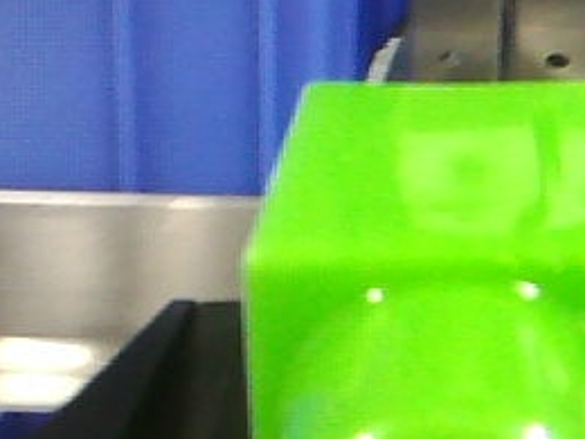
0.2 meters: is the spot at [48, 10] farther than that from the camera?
Yes.

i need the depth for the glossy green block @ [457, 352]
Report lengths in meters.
0.080 meters.

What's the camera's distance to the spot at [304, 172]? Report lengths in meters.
0.097 meters.

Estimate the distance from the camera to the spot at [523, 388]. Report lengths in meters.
0.078 meters.

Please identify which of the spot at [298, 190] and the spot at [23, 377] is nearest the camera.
The spot at [298, 190].

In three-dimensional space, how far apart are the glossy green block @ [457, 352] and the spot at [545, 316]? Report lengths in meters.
0.009 meters.

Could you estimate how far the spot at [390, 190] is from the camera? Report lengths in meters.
0.093 meters.

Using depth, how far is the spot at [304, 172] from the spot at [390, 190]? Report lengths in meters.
0.008 meters.

